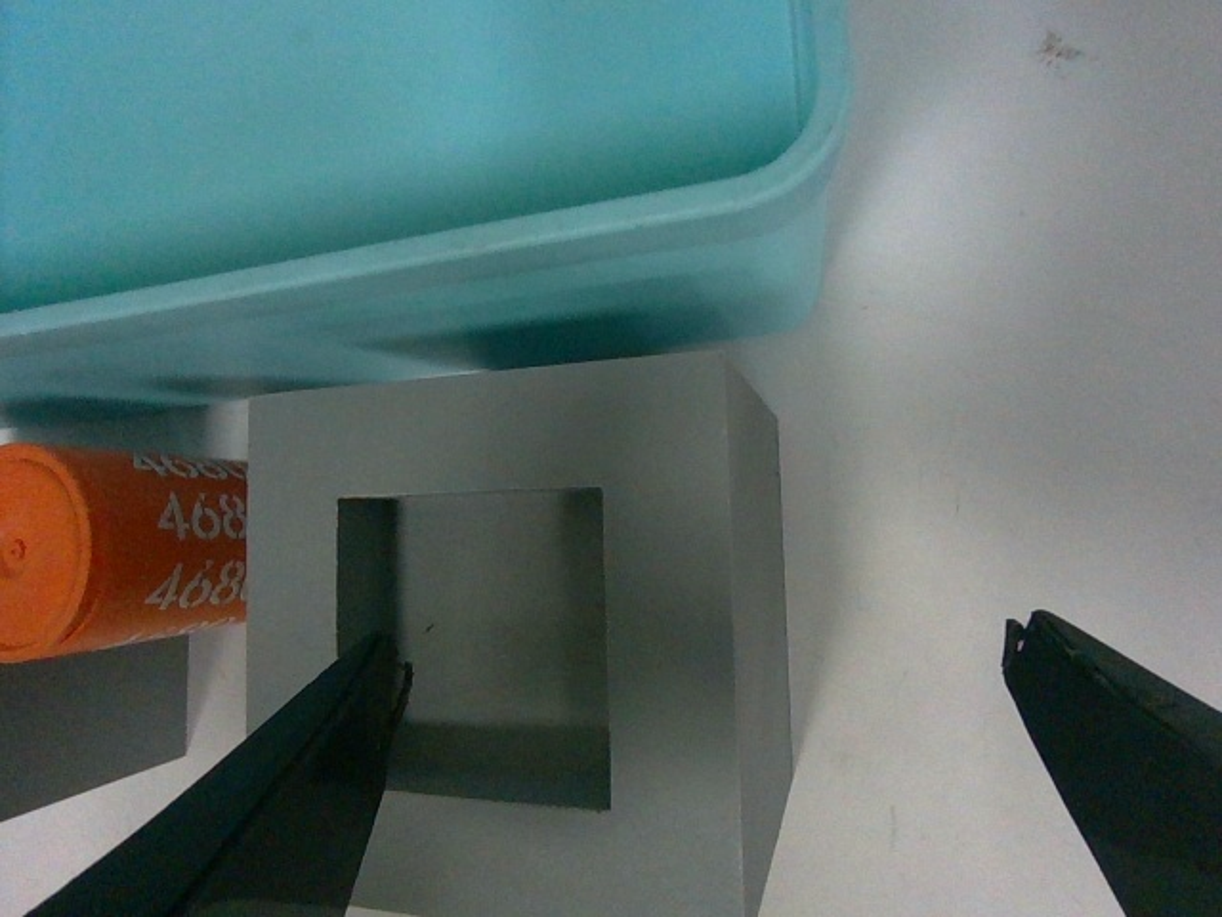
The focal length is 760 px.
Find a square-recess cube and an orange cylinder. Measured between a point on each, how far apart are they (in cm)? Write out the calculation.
Square-recess cube: at (558, 533), depth ≈ 13.4 cm
Orange cylinder: at (121, 543), depth ≈ 16.0 cm
Difference across the image ≈ 9.5 cm
Depth difference = 16.0 − 13.4 = 2.6 cm
Distance = √(difference across the image² + depth difference²) = √(9.5² + 2.6²) = 9.8 cm
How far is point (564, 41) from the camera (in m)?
0.217
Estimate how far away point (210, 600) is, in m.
0.184
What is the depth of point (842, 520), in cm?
19.2
